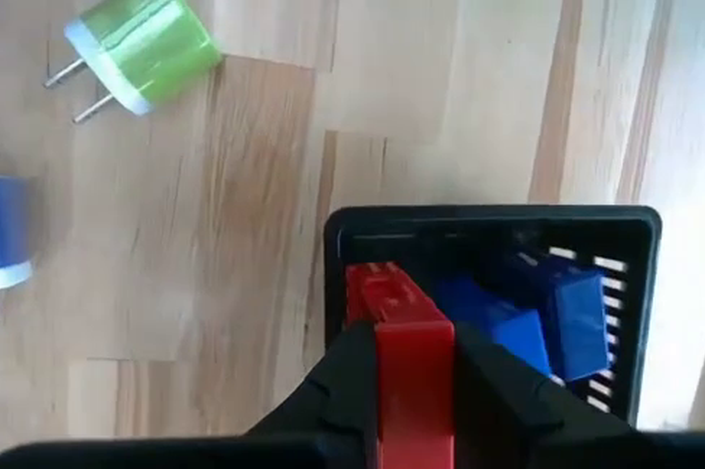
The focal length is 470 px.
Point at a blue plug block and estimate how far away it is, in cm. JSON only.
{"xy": [471, 306], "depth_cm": 15.1}
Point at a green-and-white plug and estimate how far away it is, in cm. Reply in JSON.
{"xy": [140, 39], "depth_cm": 13.6}
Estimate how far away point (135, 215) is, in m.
0.172
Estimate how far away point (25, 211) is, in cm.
15.7
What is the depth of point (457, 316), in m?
0.147
